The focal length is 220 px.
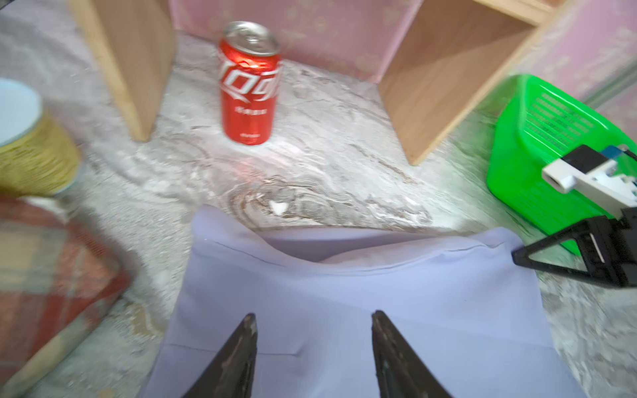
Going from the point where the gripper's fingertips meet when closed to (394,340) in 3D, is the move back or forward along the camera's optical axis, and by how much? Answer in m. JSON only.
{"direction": "back", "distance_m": 0.020}

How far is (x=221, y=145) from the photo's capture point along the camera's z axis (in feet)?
0.939

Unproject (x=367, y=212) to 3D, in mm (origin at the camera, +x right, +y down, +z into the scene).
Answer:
(67, 21, 297)

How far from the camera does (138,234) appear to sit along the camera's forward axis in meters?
0.207

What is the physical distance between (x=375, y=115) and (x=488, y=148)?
268 mm

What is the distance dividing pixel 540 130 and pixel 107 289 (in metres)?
0.838

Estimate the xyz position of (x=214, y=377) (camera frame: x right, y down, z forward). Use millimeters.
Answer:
(-29, 48, 63)

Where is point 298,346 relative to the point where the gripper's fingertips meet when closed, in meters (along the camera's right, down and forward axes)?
(-0.015, 0.073, 0.100)

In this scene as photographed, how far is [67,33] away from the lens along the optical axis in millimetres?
311

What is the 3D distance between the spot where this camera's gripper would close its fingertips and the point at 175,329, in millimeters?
150

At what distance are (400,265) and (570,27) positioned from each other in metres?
0.596

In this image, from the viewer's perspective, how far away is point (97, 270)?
15.9cm

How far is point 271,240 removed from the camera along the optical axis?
9.46 inches

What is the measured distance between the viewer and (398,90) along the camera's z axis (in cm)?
40.7

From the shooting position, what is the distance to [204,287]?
199 mm

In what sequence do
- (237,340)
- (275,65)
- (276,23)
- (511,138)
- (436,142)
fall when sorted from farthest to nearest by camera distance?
(276,23)
(511,138)
(436,142)
(275,65)
(237,340)

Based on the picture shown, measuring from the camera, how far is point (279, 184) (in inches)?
11.02

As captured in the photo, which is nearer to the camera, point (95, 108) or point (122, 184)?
point (122, 184)

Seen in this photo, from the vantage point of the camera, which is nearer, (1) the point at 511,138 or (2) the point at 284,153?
(2) the point at 284,153

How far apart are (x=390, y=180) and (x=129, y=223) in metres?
0.320

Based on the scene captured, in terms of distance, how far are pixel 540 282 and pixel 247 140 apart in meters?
0.449

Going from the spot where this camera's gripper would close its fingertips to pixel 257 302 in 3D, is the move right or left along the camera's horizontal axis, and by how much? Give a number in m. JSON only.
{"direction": "left", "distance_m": 0.053}

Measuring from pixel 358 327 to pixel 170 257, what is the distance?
18.8cm

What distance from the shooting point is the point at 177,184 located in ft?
0.797

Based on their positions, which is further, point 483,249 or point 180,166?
point 483,249

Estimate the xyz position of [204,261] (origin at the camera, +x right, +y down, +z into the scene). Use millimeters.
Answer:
(-105, 58, 210)

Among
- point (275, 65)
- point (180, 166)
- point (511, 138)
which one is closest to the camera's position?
point (275, 65)
